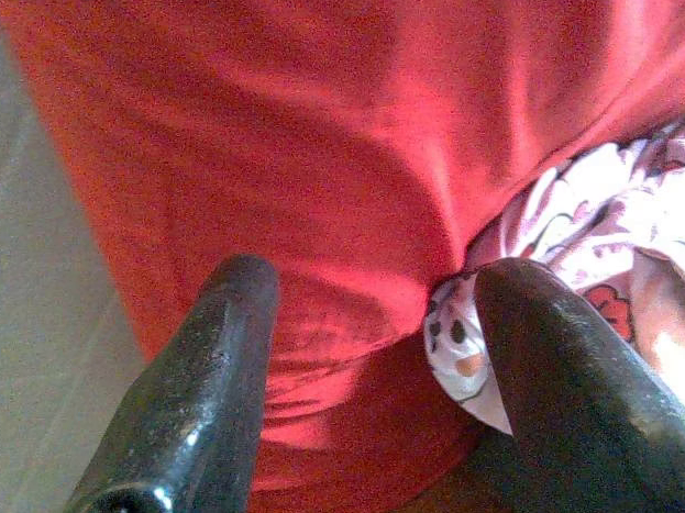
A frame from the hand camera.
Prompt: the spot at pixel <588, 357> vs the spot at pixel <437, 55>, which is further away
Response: the spot at pixel <437, 55>

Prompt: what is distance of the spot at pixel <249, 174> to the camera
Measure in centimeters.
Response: about 14.6cm

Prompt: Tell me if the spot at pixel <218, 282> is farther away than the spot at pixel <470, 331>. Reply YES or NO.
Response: NO

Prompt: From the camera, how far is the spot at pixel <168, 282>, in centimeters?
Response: about 19.4cm

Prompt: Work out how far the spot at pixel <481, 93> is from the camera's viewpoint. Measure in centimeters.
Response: about 16.0cm

